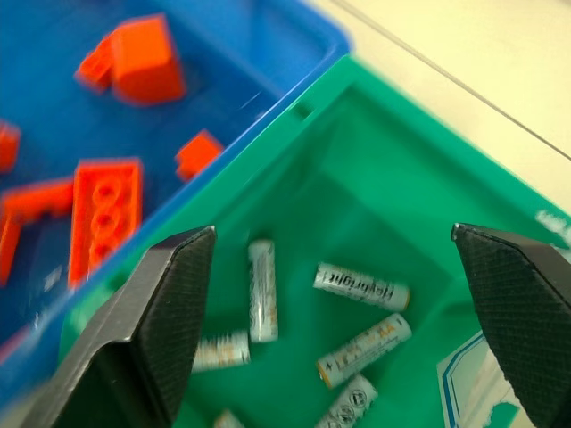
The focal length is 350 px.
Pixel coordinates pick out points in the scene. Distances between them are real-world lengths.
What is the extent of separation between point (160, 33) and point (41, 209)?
11.7 centimetres

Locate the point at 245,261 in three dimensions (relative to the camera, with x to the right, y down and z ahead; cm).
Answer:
(-1.9, 2.6, 19.3)

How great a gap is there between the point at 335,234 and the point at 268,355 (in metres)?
0.075

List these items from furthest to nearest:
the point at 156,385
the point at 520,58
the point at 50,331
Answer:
the point at 520,58 > the point at 50,331 > the point at 156,385

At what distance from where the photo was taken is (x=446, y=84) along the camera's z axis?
0.792 ft

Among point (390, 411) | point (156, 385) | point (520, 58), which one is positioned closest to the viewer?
point (156, 385)

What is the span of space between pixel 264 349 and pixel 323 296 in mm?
42

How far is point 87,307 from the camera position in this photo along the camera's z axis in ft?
0.376

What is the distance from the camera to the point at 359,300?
0.191 meters

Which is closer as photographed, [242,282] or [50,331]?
[50,331]

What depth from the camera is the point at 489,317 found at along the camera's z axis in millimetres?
83

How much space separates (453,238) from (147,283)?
85mm

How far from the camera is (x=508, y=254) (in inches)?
3.02

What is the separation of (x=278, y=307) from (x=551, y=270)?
5.49 inches

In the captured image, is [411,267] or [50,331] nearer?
[50,331]

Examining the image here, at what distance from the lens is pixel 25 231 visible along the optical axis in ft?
0.600

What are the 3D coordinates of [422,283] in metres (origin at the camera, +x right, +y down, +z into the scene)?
(0.080, 0.039, 0.197)

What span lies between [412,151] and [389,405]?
12.6cm

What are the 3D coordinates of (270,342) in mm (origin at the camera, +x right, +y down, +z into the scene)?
(-5, 68, 184)

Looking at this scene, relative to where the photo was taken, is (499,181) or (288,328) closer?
(499,181)

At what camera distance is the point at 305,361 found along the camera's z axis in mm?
183

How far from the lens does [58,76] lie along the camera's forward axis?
21.5cm

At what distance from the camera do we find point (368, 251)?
0.201m
